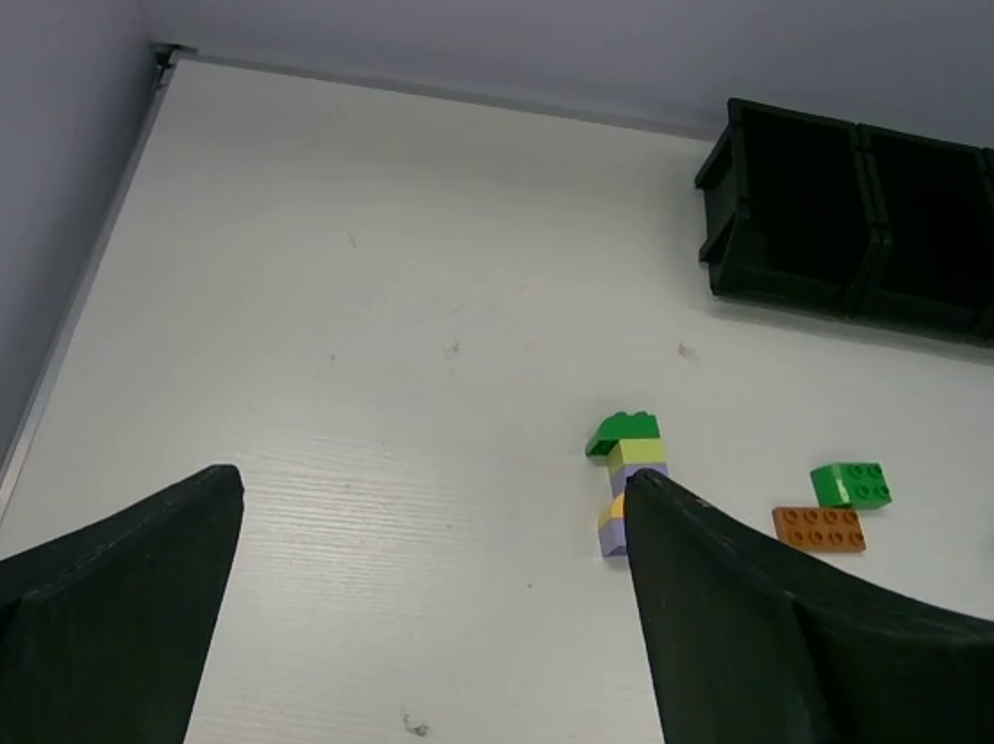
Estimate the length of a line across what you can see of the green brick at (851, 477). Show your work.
Actual size ≈ 3.3 cm
Opposite edges: (851, 462), (851, 507)
Size in pixels = 507 - 462 = 45 px
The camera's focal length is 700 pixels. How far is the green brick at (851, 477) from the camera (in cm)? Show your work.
Depth = focal length * actual size / size in pixels = 700 * 3.3 / 45 = 51.3 cm
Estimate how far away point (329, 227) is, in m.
0.59
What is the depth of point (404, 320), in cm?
55.4
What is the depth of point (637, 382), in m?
0.55
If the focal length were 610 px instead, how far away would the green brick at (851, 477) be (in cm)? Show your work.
Depth = focal length * actual size / size in pixels = 610 * 3.3 / 45 = 44.7 cm
